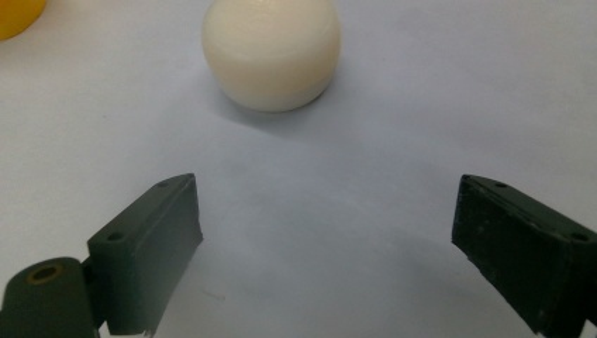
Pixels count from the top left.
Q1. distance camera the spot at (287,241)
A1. 127 millimeters

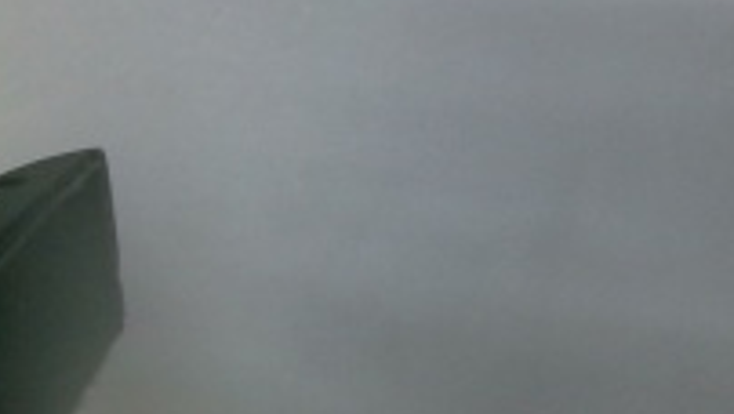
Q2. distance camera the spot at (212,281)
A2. 136 millimeters

